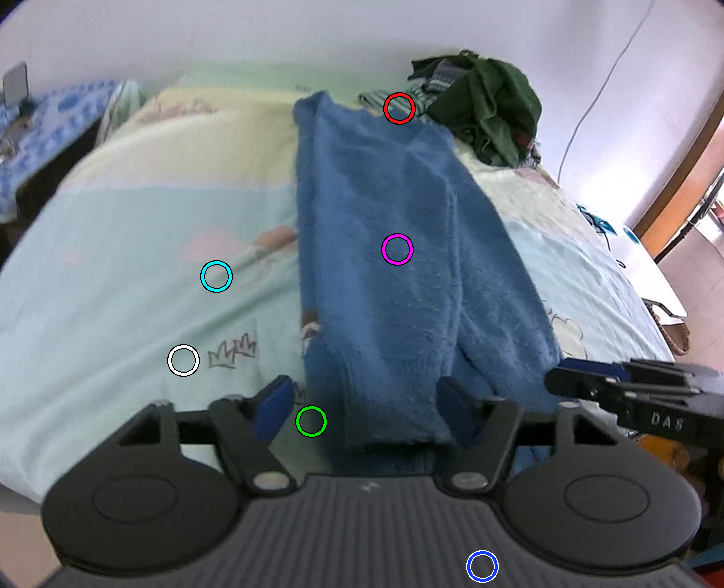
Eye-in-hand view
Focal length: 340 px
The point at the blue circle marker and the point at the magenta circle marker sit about 23.3 centimeters from each other.
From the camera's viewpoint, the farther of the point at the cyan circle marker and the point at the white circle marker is the point at the cyan circle marker.
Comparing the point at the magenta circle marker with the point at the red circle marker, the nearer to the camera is the point at the magenta circle marker.
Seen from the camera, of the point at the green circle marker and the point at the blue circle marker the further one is the point at the green circle marker.
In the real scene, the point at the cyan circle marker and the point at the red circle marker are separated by 47.0 centimeters, point to point.
